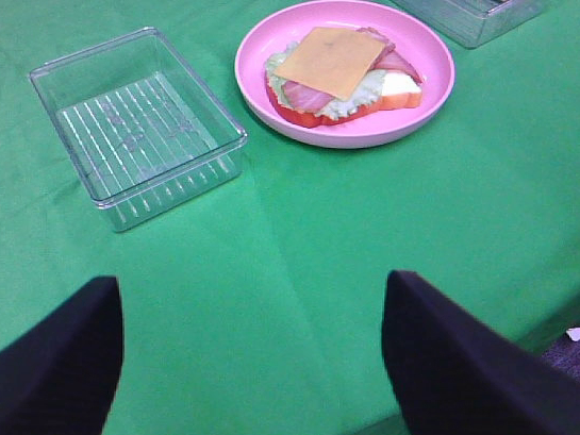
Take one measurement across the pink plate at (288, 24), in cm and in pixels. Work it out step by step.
Real span ≈ 20.7 cm
Edge pixels: (235, 73), (453, 73)
Span in pixels = 453 − 235 = 218 px
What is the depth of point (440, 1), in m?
0.57
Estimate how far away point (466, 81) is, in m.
0.53
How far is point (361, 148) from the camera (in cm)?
48.1
